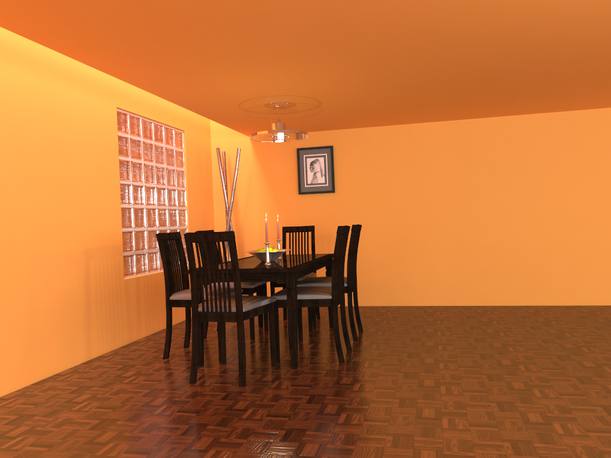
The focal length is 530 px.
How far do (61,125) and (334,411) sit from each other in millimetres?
2342

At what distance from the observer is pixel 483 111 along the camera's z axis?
4523 millimetres

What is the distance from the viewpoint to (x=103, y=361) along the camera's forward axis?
3365mm

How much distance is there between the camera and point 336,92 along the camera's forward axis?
3.64 meters

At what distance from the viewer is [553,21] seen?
245cm

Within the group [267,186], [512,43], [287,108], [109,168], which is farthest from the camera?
[267,186]

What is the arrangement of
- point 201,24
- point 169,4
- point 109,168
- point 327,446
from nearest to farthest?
1. point 327,446
2. point 169,4
3. point 201,24
4. point 109,168

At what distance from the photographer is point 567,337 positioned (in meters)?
3.48

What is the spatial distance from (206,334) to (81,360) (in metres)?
0.90

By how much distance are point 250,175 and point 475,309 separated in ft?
8.20

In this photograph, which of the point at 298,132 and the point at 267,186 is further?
the point at 267,186

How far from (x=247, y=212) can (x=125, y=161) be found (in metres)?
1.65

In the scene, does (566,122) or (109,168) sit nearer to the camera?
(109,168)

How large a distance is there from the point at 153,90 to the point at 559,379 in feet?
9.43

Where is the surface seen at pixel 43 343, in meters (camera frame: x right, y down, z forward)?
(-1.49, 0.65, 3.01)

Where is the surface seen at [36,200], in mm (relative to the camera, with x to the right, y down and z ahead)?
(-1527, -164, 2999)

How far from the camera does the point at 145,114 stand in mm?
4192

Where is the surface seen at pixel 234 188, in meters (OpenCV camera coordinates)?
(-0.68, -0.39, 5.05)

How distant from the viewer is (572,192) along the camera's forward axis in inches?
183

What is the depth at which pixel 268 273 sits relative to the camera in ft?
9.95

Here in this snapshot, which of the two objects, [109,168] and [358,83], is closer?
[358,83]

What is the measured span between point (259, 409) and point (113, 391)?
862mm

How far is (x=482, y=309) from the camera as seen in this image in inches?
183
